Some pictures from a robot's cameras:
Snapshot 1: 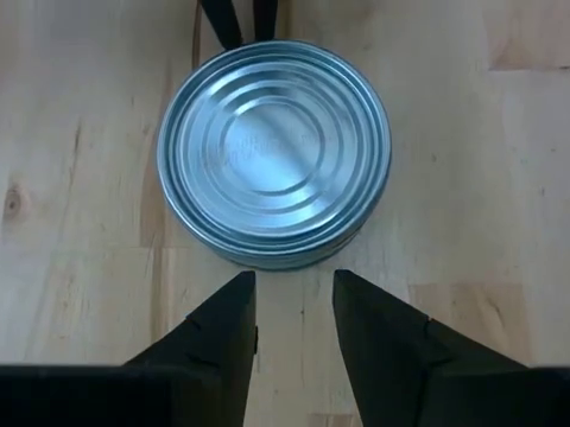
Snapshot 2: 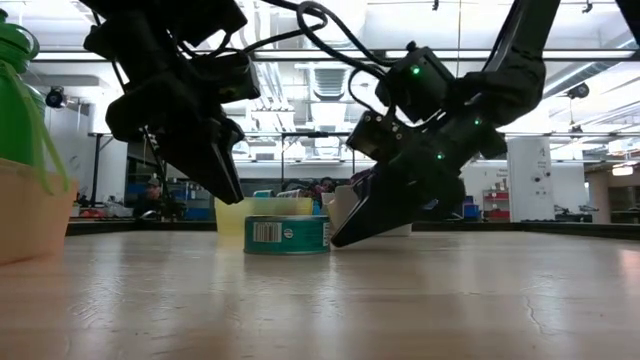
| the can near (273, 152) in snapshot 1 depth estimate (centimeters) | 13.3 |
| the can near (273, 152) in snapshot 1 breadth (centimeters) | 8.2 |
